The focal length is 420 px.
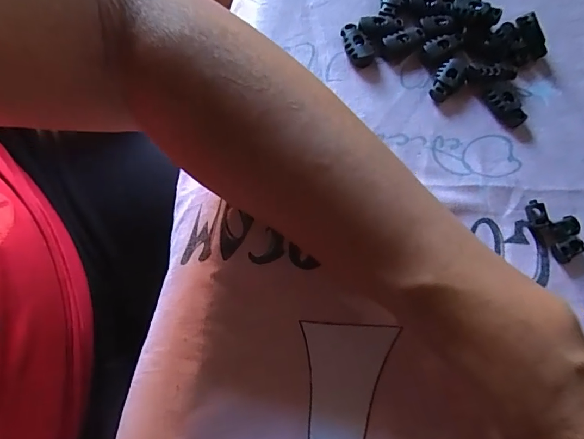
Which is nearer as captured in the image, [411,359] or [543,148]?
[411,359]

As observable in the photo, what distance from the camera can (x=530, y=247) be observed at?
0.23 metres

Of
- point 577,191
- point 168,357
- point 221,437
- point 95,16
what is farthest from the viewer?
point 577,191

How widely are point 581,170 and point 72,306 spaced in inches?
11.96

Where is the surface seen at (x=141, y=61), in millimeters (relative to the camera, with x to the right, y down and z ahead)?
(-55, -58, 152)

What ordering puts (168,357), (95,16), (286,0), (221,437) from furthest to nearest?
(286,0)
(168,357)
(221,437)
(95,16)

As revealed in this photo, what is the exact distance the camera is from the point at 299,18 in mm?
267

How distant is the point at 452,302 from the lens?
0.15 m

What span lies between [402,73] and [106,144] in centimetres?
20.7

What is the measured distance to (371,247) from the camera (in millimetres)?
153

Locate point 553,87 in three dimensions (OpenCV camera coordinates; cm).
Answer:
(16.5, -8.3, 26.5)

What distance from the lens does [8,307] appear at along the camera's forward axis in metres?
0.20

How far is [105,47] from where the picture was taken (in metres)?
0.15

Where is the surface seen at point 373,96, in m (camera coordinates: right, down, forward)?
(0.050, -0.076, 0.256)

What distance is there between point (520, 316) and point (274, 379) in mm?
106

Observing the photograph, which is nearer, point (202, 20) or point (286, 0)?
point (202, 20)

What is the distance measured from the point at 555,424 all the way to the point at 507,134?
0.531ft

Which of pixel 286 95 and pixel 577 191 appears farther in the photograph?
pixel 577 191

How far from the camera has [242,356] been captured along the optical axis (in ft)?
0.65

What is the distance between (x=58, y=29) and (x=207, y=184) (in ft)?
0.28

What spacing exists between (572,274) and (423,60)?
149 mm

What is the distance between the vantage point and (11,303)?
204mm

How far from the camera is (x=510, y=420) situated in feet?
0.50
